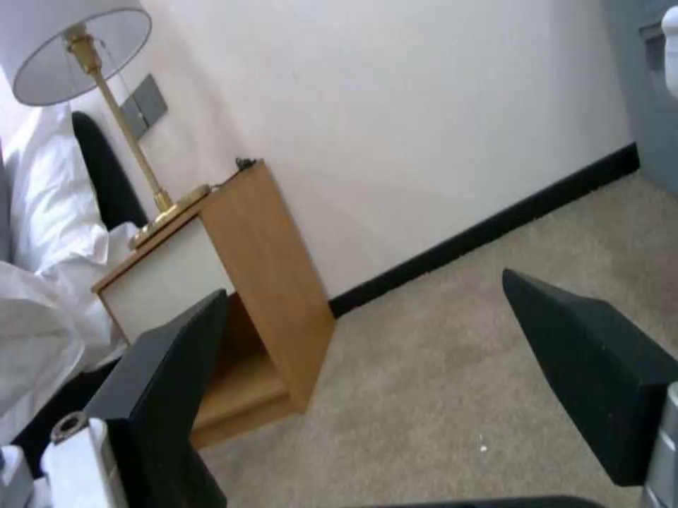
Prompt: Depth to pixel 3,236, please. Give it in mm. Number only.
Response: 912

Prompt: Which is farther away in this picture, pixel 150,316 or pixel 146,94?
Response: pixel 146,94

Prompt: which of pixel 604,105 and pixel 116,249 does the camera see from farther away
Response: pixel 116,249

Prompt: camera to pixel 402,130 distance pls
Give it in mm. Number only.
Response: 879

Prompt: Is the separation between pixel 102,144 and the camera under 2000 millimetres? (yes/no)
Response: yes

